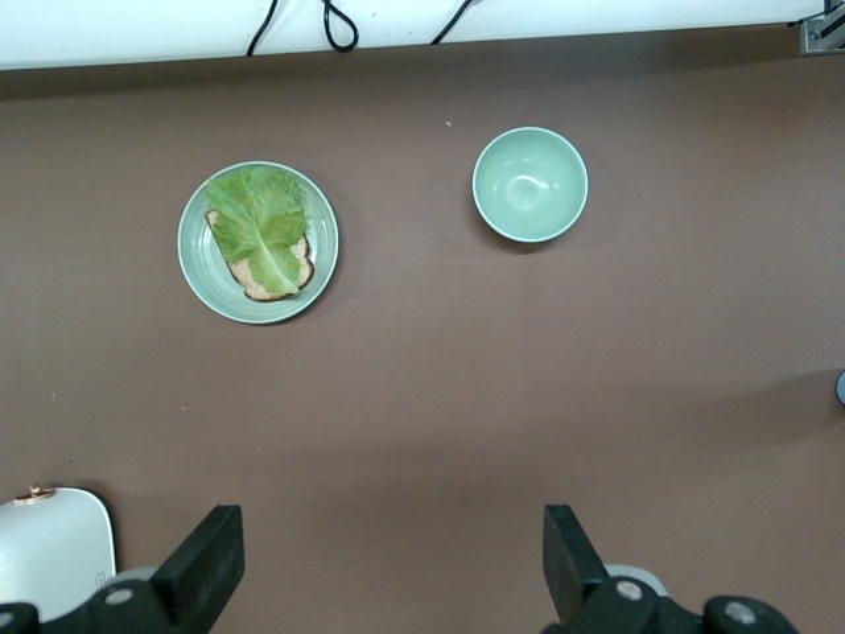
Find the true width of the pale green bowl at [530, 177]. In centimetres, please. Number only. 13.4
Depth to the green plate at [209, 278], please. In centimetres, please. Number only. 63.8
What is the Euclidean distance between the pale green bowl at [530, 177] and the green plate at [209, 278] (centimetres)? Number only. 41.9
How far does the camera sit from the pale green bowl at [530, 177] (centimetres)? Number only. 63.2
